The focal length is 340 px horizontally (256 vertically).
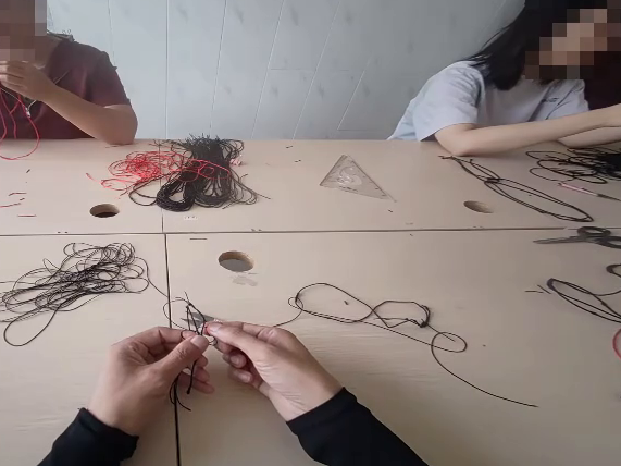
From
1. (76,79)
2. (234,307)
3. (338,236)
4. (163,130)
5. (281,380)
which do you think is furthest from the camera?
(163,130)

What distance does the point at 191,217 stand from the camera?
0.563 meters

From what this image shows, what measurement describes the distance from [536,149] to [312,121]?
1.070m

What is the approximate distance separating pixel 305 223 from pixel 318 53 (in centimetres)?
152.8

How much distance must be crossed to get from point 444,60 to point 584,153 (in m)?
1.078

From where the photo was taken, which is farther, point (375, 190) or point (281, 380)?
point (375, 190)

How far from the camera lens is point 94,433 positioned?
0.206 meters

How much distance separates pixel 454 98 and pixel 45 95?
1027 mm

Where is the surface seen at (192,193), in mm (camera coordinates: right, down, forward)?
(-217, -100, 625)

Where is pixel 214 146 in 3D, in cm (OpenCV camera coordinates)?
(-23.5, -29.2, 85.3)

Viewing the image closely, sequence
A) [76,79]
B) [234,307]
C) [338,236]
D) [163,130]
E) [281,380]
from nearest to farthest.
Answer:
[281,380] → [234,307] → [338,236] → [76,79] → [163,130]

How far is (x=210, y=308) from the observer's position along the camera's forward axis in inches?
15.88

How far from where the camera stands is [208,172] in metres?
0.710

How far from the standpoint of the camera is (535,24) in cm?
105.8

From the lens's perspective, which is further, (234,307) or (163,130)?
(163,130)

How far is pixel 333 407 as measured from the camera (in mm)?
275

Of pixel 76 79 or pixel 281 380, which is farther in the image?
pixel 76 79

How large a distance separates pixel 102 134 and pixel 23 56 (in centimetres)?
24.9

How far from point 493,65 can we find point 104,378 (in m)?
1.285

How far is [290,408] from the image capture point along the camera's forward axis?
0.945 feet

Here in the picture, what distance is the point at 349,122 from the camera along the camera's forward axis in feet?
6.874

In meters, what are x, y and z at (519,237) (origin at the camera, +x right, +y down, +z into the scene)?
(0.326, 0.010, 0.751)

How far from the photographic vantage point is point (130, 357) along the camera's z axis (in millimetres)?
260
